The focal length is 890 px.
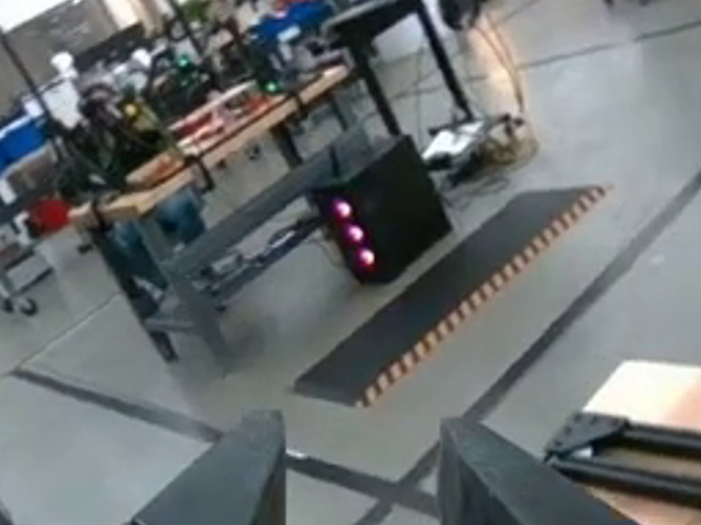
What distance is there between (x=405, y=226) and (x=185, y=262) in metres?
1.015

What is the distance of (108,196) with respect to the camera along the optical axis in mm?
3664

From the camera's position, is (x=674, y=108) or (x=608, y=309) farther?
(x=674, y=108)

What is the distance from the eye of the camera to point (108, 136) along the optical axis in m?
3.702

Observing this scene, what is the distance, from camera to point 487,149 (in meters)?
4.778

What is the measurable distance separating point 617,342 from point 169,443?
181.7cm

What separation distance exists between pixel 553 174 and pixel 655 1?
2385 millimetres

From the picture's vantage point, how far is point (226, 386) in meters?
3.827

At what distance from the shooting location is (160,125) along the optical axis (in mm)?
3814

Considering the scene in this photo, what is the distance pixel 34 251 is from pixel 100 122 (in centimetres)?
263.3

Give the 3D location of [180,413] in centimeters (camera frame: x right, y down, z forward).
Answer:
(-73.6, 65.0, 376.4)

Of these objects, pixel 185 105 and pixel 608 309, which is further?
pixel 185 105

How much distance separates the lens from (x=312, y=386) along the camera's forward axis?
3.477 m

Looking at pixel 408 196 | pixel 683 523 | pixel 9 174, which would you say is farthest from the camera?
pixel 9 174

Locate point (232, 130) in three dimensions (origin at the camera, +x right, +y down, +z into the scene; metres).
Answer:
(-0.496, -0.544, 3.698)

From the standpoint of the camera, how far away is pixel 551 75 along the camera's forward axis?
570.0 centimetres

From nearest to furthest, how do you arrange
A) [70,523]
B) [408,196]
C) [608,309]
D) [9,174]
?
[608,309], [70,523], [408,196], [9,174]

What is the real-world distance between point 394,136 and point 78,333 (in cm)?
243.7

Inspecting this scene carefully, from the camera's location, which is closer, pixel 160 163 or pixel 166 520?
pixel 166 520

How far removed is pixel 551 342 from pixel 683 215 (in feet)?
2.631

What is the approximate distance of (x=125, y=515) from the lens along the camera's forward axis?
320.7cm

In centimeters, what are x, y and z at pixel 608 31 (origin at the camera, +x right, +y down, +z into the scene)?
(164.6, -147.6, 590.2)

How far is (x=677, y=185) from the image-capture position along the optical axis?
3.593 meters
